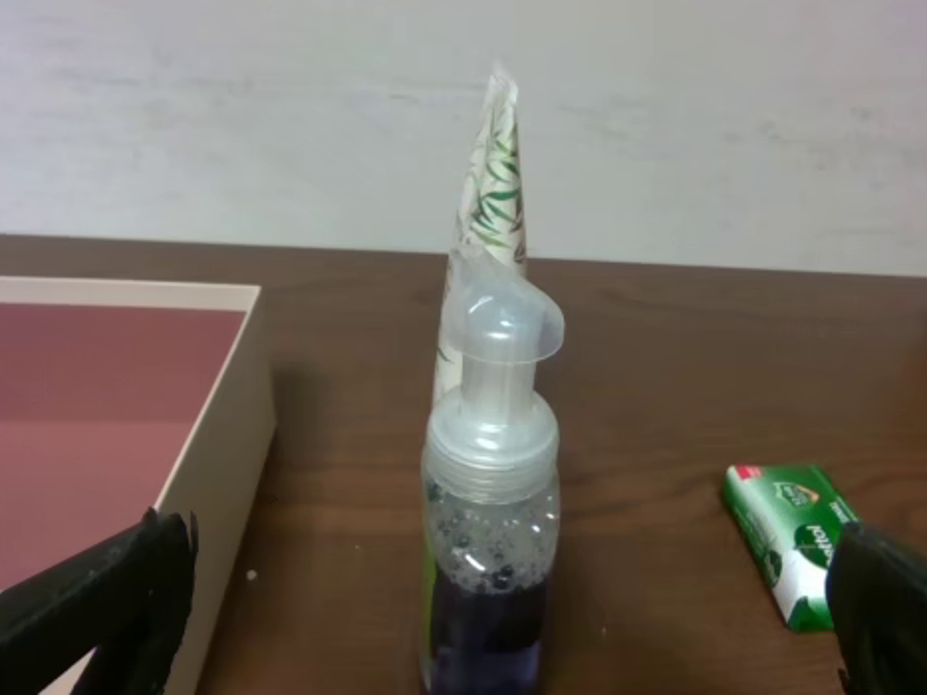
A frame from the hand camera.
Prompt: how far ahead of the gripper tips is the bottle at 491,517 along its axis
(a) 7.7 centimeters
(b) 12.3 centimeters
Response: a

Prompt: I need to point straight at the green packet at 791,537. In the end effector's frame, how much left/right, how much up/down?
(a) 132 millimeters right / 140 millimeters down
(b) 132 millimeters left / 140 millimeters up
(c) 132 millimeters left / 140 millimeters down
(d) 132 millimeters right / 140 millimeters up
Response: a

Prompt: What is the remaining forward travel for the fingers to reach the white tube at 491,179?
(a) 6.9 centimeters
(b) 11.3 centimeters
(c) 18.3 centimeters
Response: c

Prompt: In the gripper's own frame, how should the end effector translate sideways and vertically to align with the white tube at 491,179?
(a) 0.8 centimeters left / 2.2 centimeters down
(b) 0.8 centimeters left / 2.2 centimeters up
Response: b

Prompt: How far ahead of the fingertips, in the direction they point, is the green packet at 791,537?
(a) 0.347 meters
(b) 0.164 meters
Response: b

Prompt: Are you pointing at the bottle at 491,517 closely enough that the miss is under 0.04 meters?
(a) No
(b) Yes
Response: a

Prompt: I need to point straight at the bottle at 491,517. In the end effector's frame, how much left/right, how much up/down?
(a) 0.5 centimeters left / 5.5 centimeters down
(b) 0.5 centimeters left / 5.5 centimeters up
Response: a

